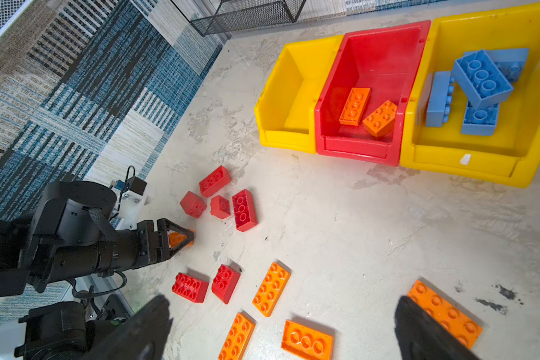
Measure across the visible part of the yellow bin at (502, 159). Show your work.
Real size ≈ 18.1 cm
Opposite edges: (472, 177), (502, 9)
Apparent size = √((502 - 472)² + (177 - 9)²) = 171 px
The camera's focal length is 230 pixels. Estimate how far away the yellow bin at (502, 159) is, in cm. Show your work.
Depth = focal length × real size / apparent size = 230 × 18.1 / 171 = 24.3 cm
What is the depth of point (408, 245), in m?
0.285
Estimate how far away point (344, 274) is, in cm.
30.7
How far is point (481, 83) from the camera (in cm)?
27.2
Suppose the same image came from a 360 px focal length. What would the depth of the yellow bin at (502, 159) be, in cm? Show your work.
Depth = focal length × real size / apparent size = 360 × 18.1 / 171 = 38.1 cm
